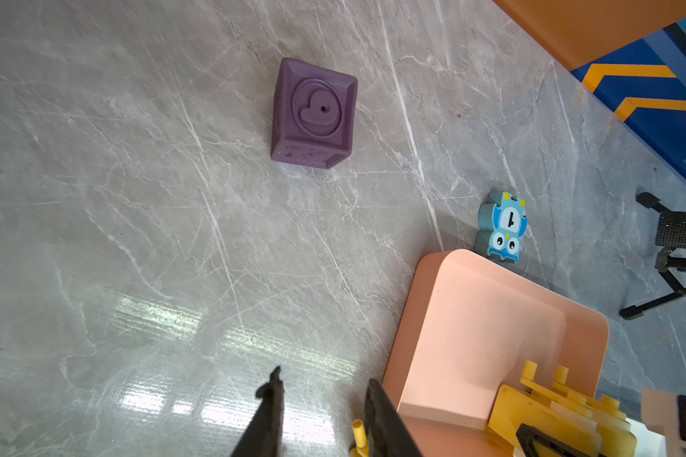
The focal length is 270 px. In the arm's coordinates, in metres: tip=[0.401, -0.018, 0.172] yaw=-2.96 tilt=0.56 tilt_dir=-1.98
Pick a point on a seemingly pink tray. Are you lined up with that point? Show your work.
Seemingly pink tray: at (481, 320)
Going straight down, the gripper lands at: (270, 299)
Offset right in the image: about 0.241 m
Offset up in the image: about -0.041 m
Image right, in the arm's axes = (cos(yaw), sin(yaw)) = (cos(-2.96), sin(-2.96)) = (-0.984, -0.181)
Image up, in the arm's axes = (-sin(yaw), cos(yaw)) = (0.181, -0.984)
Move = offset right * image right + offset up * image up = 0.241 * (-0.984, -0.181) + (-0.041) * (0.181, -0.984) = (-0.245, -0.003) m
New position = tip + move = (0.401, -0.018) + (-0.245, -0.003) = (0.156, -0.021) m
Distance to move = sqrt((-0.245)^2 + (-0.003)^2) = 0.245 m
Lined up (within 0.02 m)? 0.245 >= 0.02, so no
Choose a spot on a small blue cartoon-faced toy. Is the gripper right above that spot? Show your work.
Small blue cartoon-faced toy: at (503, 219)
Going straight down, the gripper lands at: (270, 299)
Offset right in the image: about 0.251 m
Offset up in the image: about 0.069 m
Image right, in the arm's axes = (cos(yaw), sin(yaw)) = (cos(-2.96), sin(-2.96)) = (-0.984, -0.181)
Image up, in the arm's axes = (-sin(yaw), cos(yaw)) = (0.181, -0.984)
Move = offset right * image right + offset up * image up = 0.251 * (-0.984, -0.181) + 0.069 * (0.181, -0.984) = (-0.234, -0.113) m
New position = tip + move = (0.401, -0.018) + (-0.234, -0.113) = (0.167, -0.131) m
Distance to move = sqrt((-0.234)^2 + (-0.113)^2) = 0.260 m
Lined up (within 0.02 m)? 0.260 >= 0.02, so no
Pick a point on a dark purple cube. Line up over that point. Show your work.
Dark purple cube: at (315, 95)
Going straight down, the gripper lands at: (270, 299)
Offset right in the image: about 0.027 m
Offset up in the image: about 0.147 m
Image right, in the arm's axes = (cos(yaw), sin(yaw)) = (cos(-2.96), sin(-2.96)) = (-0.984, -0.181)
Image up, in the arm's axes = (-sin(yaw), cos(yaw)) = (0.181, -0.984)
Move = offset right * image right + offset up * image up = 0.027 * (-0.984, -0.181) + 0.147 * (0.181, -0.984) = (0.000, -0.150) m
New position = tip + move = (0.401, -0.018) + (0.000, -0.150) = (0.401, -0.168) m
Distance to move = sqrt(0.000^2 + (-0.150)^2) = 0.150 m
Lined up before the move (within 0.02 m)? 0.150 >= 0.02, so no
